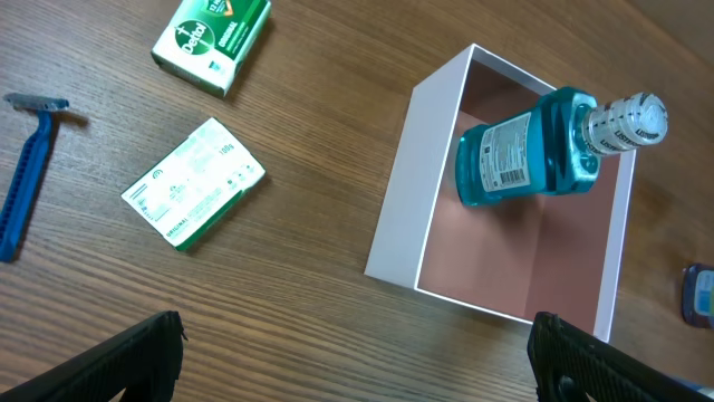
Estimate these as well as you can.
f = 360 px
Tell me which way, left or right, the TCP should go for the bottle at (524, 155). Answer in a sentence.
To bring the tool in line with the bottle at (524, 155), nudge it right.
How big is the sideways gap from the hand to the blue razor at (27, 168), and which way? Answer in a sentence.
The left-right offset of the blue razor at (27, 168) with respect to the end effector is 22.4cm to the left.
What's the approach-axis offset to the blue razor at (27, 168) from the fingertips? Answer in a sentence.
The forward offset of the blue razor at (27, 168) from the gripper's fingertips along the gripper's axis is 15.8cm.
Camera-to-bottle at (524, 155) range? Answer in a sentence.
In camera coordinates, the bottle at (524, 155) has a depth of 27.5cm.
